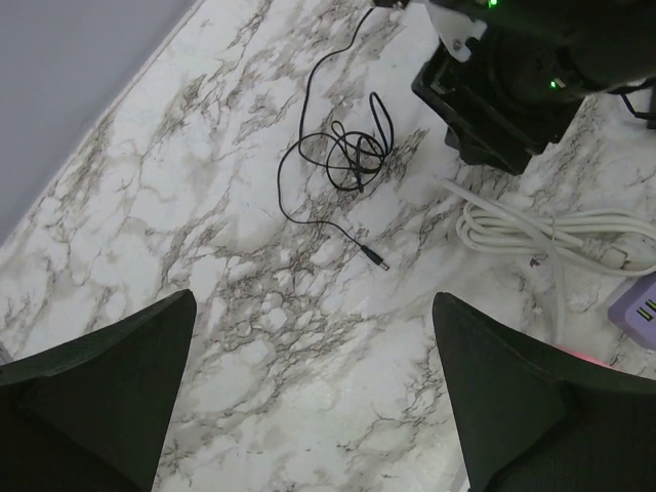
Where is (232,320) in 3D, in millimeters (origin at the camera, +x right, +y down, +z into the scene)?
(-111, 78, 450)

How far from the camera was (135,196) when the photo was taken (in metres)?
0.496

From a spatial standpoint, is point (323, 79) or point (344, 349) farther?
point (323, 79)

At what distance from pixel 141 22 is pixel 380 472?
0.575m

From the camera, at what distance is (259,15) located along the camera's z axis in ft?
1.576

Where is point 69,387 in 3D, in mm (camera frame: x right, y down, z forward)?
(-51, 27, 78)

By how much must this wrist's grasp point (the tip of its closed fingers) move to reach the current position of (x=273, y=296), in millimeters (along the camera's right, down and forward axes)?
(-57, 31, 293)

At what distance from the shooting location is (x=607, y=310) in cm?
36.8

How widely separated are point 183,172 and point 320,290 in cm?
22.1

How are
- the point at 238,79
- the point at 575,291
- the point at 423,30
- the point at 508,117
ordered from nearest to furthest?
1. the point at 508,117
2. the point at 575,291
3. the point at 423,30
4. the point at 238,79

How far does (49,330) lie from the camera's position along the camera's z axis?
19.95 inches

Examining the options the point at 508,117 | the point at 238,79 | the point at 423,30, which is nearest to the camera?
the point at 508,117

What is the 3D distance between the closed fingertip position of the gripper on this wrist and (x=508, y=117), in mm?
180

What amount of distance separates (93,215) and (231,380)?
0.907ft

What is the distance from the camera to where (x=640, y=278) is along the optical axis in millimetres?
363

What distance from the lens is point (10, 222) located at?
535mm

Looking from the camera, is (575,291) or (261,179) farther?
(261,179)

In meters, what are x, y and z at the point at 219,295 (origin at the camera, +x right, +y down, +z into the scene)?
(-0.127, 0.051, 0.457)

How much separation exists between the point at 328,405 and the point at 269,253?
17.4 centimetres

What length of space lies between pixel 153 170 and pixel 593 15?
46.9 centimetres

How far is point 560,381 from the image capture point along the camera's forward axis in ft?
0.228

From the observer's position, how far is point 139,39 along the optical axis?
0.493 m

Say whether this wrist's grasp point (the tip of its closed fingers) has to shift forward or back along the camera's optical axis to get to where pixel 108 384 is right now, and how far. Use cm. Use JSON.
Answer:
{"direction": "back", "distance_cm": 5.8}

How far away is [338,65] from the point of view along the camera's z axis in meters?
0.451

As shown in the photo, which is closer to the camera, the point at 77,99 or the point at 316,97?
the point at 316,97

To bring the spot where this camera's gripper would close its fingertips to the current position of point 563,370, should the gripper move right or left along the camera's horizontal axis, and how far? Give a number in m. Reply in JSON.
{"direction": "right", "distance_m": 0.052}
